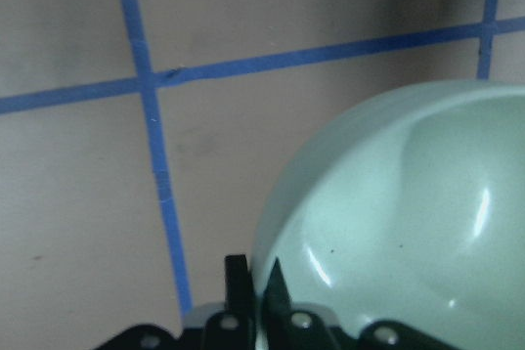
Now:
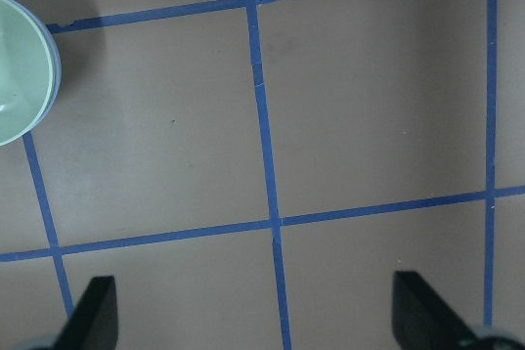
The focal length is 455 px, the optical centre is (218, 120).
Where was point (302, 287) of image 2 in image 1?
out of view
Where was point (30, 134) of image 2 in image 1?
out of view
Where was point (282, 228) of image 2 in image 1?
out of view
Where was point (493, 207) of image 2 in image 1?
hidden
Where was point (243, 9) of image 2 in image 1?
[136, 95]
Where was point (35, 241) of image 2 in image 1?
out of view
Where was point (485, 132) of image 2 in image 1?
hidden
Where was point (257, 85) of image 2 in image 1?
[162, 201]
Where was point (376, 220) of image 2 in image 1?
hidden
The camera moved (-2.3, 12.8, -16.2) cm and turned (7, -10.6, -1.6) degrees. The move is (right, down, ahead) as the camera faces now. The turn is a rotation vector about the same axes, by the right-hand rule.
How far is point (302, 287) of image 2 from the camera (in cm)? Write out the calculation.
Same point in image 1: out of view, so can't triangulate
Estimated depth ≈ 52.5 cm
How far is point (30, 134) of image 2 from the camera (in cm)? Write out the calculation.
Same point in image 1: out of view, so can't triangulate
Estimated depth ≈ 47.9 cm
